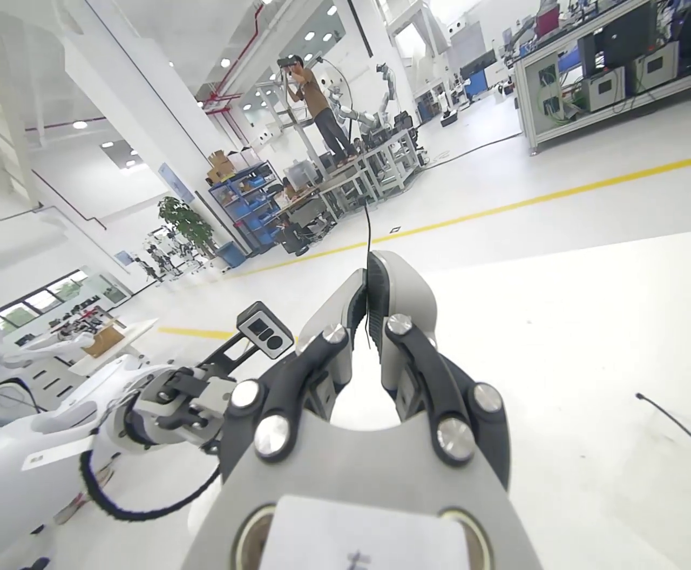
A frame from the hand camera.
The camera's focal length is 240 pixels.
How far into the scene is pixel (x=80, y=276), counting from the camera? Answer: From where the picture was taken, pixel (x=80, y=276) is about 16.5 feet away.
How far into the scene is pixel (x=269, y=152), counting from the camera? Answer: From where the picture was taken, pixel (x=269, y=152) is about 18.1 feet away.
How far into the scene is pixel (x=325, y=35), counting from the camera? Answer: From where the picture was taken, pixel (x=325, y=35) is about 17.5 feet away.
How far into the scene is pixel (x=320, y=140), counting from the camera? Answer: From where the picture was taken, pixel (x=320, y=140) is about 15.4 feet away.
How far into the scene is pixel (x=510, y=161), counting from the camera? Answer: From where the picture was taken, pixel (x=510, y=161) is about 9.2 feet away.
